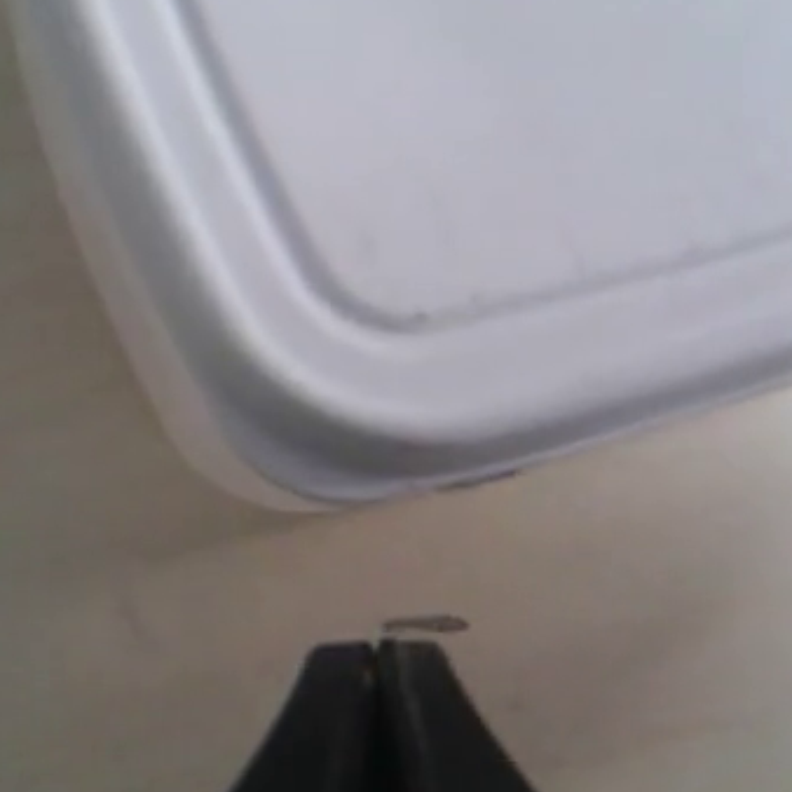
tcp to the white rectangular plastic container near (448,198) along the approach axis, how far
29 millimeters
